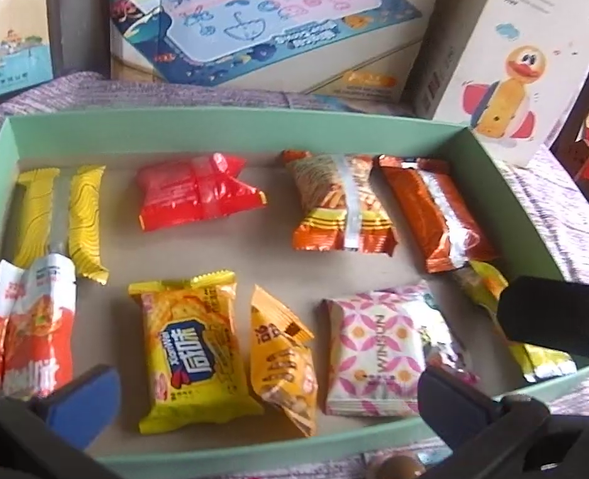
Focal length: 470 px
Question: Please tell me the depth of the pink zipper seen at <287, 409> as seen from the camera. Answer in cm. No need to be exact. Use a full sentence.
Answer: I don't see the pink zipper anywhere in the frame.

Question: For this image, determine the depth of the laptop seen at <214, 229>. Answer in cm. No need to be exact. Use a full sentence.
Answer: I can't answer that: there isn't a laptop in the photo.

Question: Distance, the mint-green tray seen at <10, 129> to point <269, 247>? Answer in cm. No need to be exact. Use a full sentence.
Answer: The distance separating the mint-green tray seen at <10, 129> and point <269, 247> is roughly 21 centimetres.

Question: Checking: how far is point <511, 304> from my camera right now? Answer in cm. No need to be exact. Use a full sentence.
Answer: Along the camera's viewing axis, point <511, 304> is 12 centimetres out.

